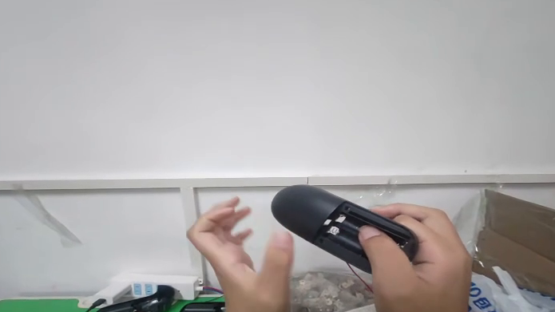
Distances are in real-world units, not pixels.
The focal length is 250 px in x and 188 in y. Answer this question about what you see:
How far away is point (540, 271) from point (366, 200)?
1.024 ft

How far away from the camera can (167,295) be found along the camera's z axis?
42.4cm

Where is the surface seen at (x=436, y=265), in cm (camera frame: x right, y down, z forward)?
(10.5, 9.5, 15.4)

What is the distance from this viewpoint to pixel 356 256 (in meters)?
0.18

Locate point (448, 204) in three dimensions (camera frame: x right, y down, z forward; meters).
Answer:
(0.361, 0.137, 0.525)

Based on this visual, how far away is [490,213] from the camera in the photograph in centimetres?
50.2

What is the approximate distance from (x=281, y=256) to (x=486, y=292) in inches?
15.59

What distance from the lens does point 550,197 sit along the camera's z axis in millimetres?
508

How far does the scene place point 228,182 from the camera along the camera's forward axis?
1.506 ft

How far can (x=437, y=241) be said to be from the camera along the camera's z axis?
6.53 inches

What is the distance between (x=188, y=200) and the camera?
457 millimetres

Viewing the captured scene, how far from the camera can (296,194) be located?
224 millimetres

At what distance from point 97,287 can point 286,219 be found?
0.60m

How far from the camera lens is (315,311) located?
36.0cm

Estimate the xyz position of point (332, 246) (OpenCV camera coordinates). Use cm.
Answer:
(4.4, 9.6, 18.9)
